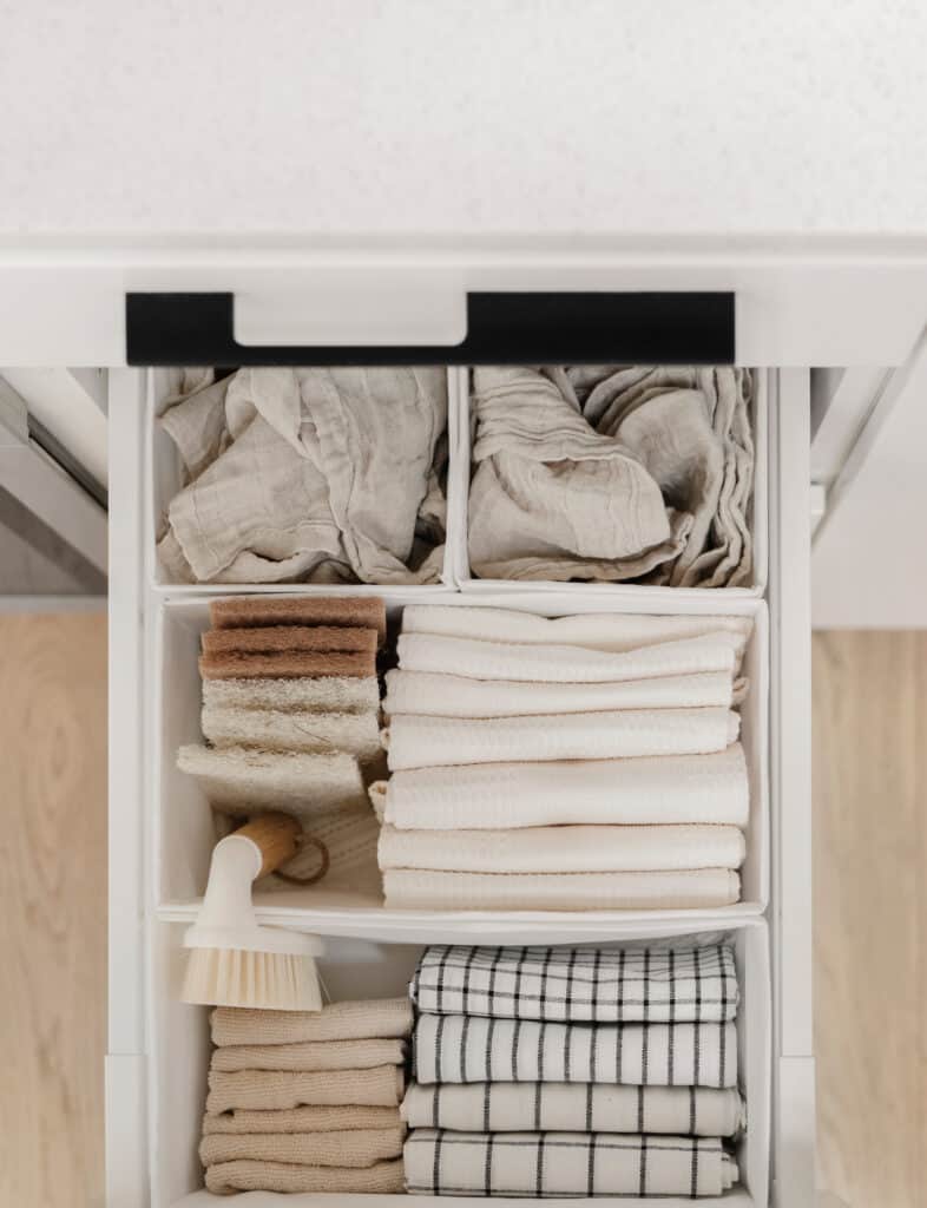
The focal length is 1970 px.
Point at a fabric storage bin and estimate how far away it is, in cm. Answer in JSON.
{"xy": [350, 907], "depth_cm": 89.4}
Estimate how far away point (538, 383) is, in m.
0.905
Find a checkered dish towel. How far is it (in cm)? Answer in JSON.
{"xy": [564, 1164], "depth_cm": 89.5}
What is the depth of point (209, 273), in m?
0.668
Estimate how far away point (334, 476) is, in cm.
89.4
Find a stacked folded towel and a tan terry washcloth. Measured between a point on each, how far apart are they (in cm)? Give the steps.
Stacked folded towel: pixel (563, 761), depth ≈ 90.3 cm
Tan terry washcloth: pixel (313, 1022), depth ≈ 92.9 cm
Gap in the image plane ≈ 17.1 cm
Depth gap = 92.9 - 90.3 = 2.6 cm
Straight-line distance = √(gap in the image plane² + depth gap²) = √(17.1² + 2.6²) = 17.3 cm
